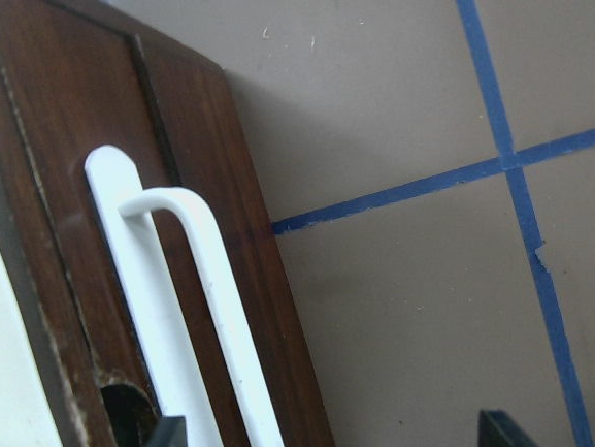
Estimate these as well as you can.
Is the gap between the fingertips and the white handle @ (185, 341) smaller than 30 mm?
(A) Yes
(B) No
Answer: B
